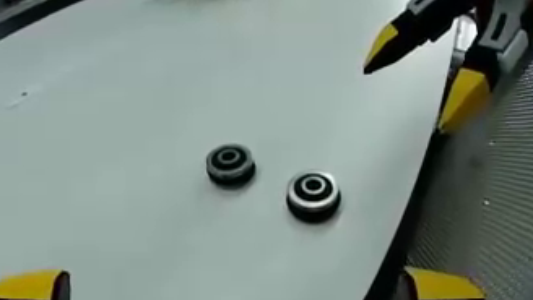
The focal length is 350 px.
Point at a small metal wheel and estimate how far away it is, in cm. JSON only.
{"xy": [314, 198], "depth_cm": 26.1}
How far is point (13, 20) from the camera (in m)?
2.043
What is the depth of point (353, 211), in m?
0.266
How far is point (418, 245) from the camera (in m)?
0.237
